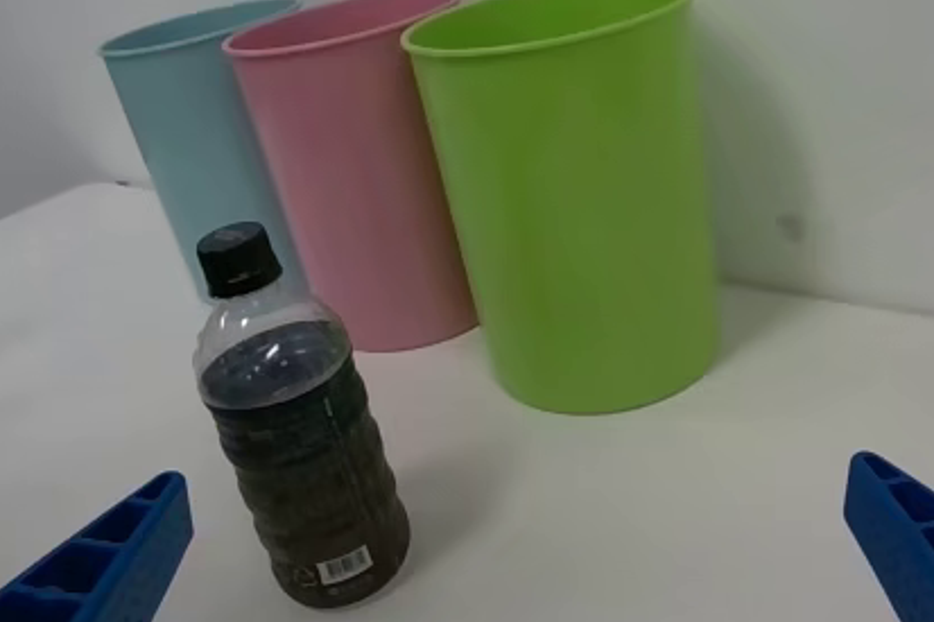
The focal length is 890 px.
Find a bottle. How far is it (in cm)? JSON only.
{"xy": [283, 390], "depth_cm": 37.3}
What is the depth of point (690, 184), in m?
0.493
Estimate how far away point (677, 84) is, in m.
0.465
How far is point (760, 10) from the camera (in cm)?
53.0
